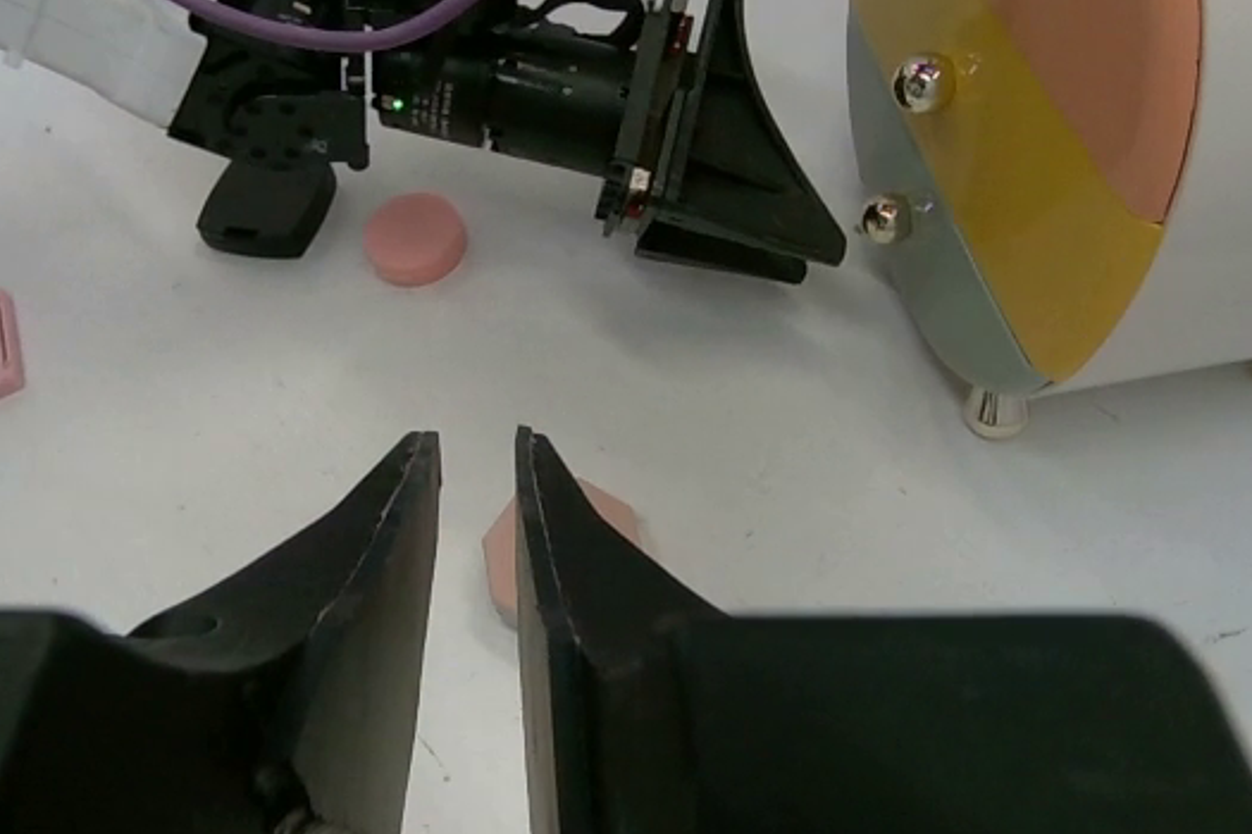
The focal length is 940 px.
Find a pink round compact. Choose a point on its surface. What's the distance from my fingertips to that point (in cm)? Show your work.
Where the fingertips would meet: at (476, 456), depth: about 14.9 cm
Pink round compact: at (416, 232), depth: about 50.7 cm
Ahead = object depth - fingertip depth = 50.7 - 14.9 = 35.8 cm
Right of the fingertips: about -4.8 cm
Down from the fingertips: about -8.2 cm
Distance = sqrt(ahead^2 + right^2 + down^2) = sqrt(35.8^2 + (-4.8)^2 + (-8.2)^2) = 37.0 cm
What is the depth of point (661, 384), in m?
0.448
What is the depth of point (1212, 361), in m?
0.321
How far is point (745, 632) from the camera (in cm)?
3.3
